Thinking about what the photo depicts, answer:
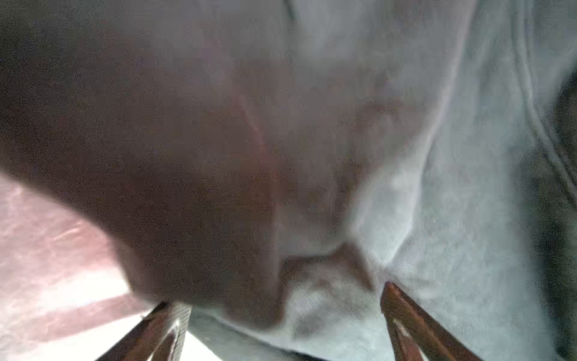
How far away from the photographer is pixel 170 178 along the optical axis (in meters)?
0.084

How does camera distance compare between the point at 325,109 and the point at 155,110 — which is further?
the point at 325,109

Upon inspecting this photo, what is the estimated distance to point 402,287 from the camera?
0.132m

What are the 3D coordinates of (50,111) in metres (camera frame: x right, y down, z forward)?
(-0.078, -0.021, 0.067)

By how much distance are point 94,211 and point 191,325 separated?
0.066 metres

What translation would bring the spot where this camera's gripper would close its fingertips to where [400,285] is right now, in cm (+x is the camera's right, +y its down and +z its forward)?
(7.5, 1.4, 3.8)

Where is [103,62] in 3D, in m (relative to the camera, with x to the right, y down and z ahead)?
(-0.064, -0.038, 0.071)

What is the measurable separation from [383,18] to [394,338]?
134 mm

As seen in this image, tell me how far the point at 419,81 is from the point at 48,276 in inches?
7.11

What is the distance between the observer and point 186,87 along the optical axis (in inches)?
3.24

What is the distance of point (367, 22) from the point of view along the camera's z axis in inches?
3.75

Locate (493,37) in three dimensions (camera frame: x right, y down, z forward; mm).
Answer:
(118, -75, 115)

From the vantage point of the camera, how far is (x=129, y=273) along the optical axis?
3.39 inches

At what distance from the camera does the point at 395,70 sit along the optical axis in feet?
0.336

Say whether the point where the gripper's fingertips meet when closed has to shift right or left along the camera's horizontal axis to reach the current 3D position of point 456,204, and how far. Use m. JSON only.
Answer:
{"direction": "right", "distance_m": 0.108}

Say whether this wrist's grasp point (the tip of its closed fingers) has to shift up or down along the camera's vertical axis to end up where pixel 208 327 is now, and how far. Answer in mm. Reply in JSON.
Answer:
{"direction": "down", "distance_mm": 19}

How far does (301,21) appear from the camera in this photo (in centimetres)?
8.9

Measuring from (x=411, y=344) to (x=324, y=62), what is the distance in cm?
11.8

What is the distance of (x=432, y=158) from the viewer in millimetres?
117

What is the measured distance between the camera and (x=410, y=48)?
0.102 m

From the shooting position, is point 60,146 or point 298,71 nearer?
point 60,146

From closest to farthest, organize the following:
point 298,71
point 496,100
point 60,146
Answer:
point 60,146, point 298,71, point 496,100

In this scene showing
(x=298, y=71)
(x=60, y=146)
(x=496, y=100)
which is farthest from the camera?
(x=496, y=100)

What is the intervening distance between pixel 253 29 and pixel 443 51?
99 mm

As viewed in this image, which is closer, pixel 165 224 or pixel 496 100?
pixel 165 224

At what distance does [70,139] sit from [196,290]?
74 mm

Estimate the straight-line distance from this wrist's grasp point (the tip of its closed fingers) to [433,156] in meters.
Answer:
0.109
